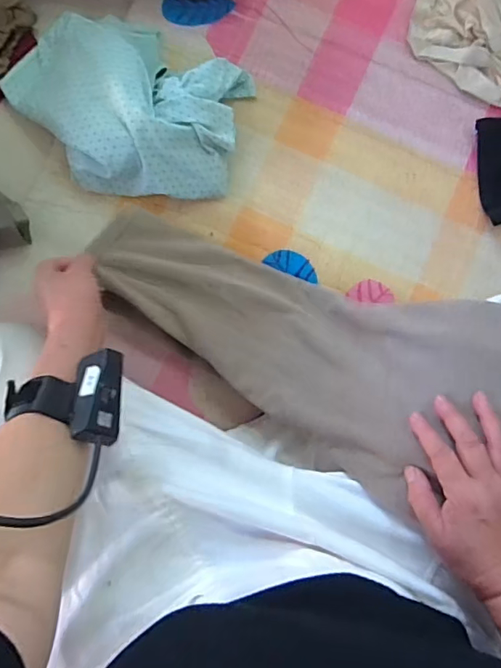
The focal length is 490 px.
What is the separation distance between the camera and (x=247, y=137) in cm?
60.1

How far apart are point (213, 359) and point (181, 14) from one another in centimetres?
45.3

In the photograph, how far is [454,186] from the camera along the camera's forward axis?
587 millimetres

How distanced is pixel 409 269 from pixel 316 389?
8.00 inches

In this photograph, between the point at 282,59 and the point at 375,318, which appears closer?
the point at 375,318

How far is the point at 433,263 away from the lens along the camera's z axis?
58.6cm

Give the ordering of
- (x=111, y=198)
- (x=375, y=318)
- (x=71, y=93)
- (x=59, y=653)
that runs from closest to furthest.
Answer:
1. (x=59, y=653)
2. (x=375, y=318)
3. (x=71, y=93)
4. (x=111, y=198)

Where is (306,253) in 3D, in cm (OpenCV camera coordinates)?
(6.9, -10.0, 59.4)

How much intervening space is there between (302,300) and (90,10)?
474mm

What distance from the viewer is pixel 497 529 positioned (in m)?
0.37

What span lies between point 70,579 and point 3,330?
240mm

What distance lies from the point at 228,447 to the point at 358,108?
44.0cm

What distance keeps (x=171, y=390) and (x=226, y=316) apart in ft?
0.39

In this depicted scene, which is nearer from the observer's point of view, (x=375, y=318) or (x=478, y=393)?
(x=478, y=393)

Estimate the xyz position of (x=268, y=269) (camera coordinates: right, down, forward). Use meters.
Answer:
(0.022, -0.077, 0.567)

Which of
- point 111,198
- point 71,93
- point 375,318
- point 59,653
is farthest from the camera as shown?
point 111,198

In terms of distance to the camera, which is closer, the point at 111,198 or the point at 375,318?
the point at 375,318

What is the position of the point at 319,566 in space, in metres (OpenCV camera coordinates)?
(0.057, 0.185, 0.411)

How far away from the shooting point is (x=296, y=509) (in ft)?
1.48

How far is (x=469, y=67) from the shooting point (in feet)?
1.90

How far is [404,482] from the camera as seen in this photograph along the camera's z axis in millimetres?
427

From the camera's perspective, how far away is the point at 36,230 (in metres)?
0.61

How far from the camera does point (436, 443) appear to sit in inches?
15.89
